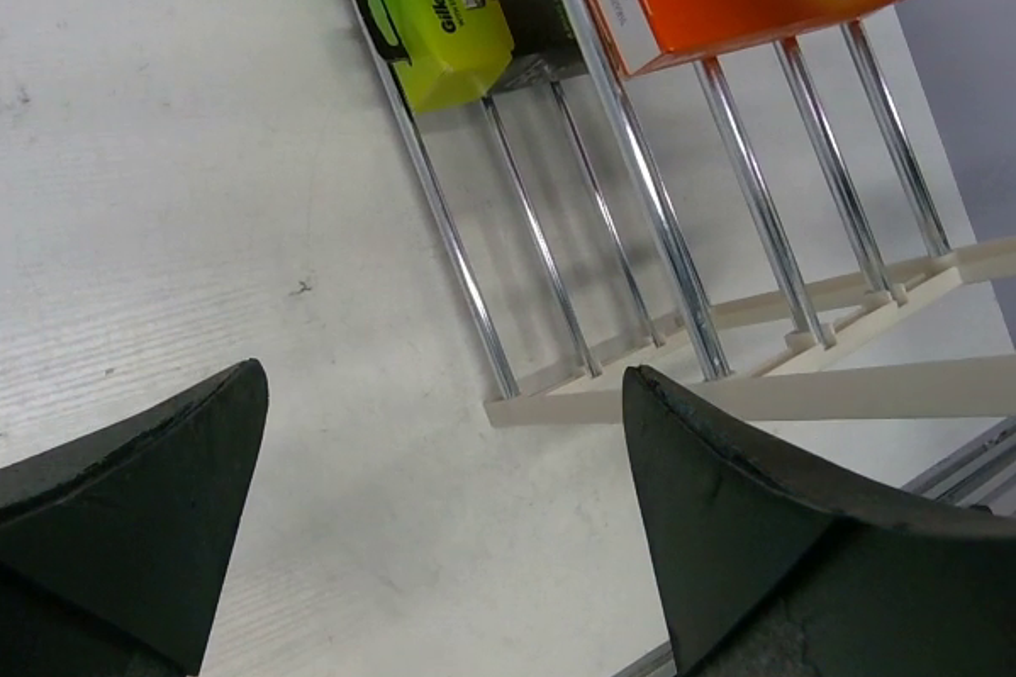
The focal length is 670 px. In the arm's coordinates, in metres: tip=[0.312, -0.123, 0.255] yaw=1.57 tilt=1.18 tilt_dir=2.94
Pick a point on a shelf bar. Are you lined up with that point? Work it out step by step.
Shelf bar: at (452, 241)
Going straight down, the gripper lands at: (272, 427)
Error right in the picture ≈ 0.094 m
Error up in the picture ≈ 0.114 m
Picture right, in the arm's axes = (cos(yaw), sin(yaw)) = (cos(1.57), sin(1.57)) = (0.001, 1.000)
Picture up, in the arm's axes = (-sin(yaw), cos(yaw)) = (-1.000, 0.001)
Move = error right × picture right + error up × picture up = 0.094 × (0.001, 1.000) + 0.114 × (-1.000, 0.001) = (-0.114, 0.094) m
Goal = tip + move = (0.312, -0.123) + (-0.114, 0.094) = (0.198, -0.029) m
Distance to move = √((-0.114)² + 0.094²) = 0.148 m
Lined up (within 0.02 m)? 0.148 ≥ 0.02, so no
